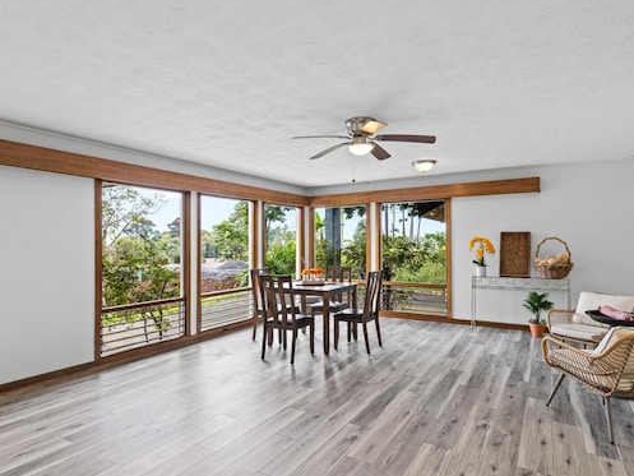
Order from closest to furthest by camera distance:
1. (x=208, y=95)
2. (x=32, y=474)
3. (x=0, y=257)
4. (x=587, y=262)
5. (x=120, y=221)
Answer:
1. (x=32, y=474)
2. (x=208, y=95)
3. (x=0, y=257)
4. (x=120, y=221)
5. (x=587, y=262)

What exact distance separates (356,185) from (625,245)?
409 cm

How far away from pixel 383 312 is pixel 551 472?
16.0 feet

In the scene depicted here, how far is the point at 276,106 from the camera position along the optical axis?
326 centimetres

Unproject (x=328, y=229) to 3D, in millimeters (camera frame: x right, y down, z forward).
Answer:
(220, -167, 7784)

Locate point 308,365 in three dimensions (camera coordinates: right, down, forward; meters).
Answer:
(-0.10, 1.39, 4.34)

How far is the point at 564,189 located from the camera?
5715 millimetres

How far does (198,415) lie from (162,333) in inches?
90.9

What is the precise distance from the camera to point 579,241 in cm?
563

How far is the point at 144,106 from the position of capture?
10.7 feet

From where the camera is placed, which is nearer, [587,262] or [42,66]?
[42,66]

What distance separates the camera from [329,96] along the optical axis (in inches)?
119

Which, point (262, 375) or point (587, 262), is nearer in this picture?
point (262, 375)

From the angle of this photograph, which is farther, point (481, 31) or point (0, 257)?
point (0, 257)

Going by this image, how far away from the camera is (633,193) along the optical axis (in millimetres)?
5328

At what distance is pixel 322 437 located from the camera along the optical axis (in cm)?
273

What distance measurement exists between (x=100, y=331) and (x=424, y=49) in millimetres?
4208

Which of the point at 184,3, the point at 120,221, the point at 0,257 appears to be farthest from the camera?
the point at 120,221

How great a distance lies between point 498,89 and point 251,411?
3061 mm

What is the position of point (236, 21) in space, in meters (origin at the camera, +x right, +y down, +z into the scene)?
(-0.40, -1.08, 2.03)

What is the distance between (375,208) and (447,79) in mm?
4552

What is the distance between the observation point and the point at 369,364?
4377 mm

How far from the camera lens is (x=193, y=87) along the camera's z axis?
2885mm
